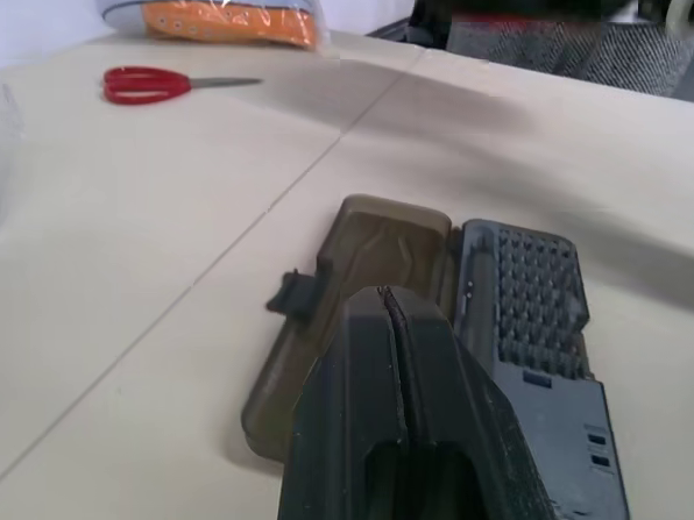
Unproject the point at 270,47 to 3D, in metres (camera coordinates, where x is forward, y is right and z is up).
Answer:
(0.643, -0.107, 0.300)

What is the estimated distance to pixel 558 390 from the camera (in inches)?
8.76

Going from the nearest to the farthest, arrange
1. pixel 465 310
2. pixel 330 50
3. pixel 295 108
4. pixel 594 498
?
pixel 594 498 < pixel 465 310 < pixel 295 108 < pixel 330 50

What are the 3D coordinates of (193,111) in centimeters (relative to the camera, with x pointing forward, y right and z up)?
(46.4, -15.6, 15.2)

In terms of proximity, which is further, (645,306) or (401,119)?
(401,119)

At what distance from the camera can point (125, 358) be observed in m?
0.237

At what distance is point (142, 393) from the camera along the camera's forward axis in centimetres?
22.1

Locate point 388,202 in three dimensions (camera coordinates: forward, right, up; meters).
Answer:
(0.349, 0.031, 0.043)

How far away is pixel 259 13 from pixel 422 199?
41.6 cm

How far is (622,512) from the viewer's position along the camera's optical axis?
18.1cm

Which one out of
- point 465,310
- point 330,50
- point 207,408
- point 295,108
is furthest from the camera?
point 330,50

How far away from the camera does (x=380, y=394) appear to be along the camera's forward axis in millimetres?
62

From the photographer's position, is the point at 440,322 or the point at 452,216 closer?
the point at 440,322

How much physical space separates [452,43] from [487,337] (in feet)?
2.505

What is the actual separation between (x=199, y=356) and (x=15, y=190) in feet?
0.747

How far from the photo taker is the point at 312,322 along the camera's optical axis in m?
0.255

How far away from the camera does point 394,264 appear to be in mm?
297

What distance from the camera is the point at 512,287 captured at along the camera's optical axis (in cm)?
27.3

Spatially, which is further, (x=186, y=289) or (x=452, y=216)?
(x=452, y=216)

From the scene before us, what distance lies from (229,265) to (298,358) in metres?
0.093

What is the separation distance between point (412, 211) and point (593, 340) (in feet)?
0.482

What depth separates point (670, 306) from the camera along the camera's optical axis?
0.975 feet

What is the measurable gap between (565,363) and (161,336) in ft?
0.708
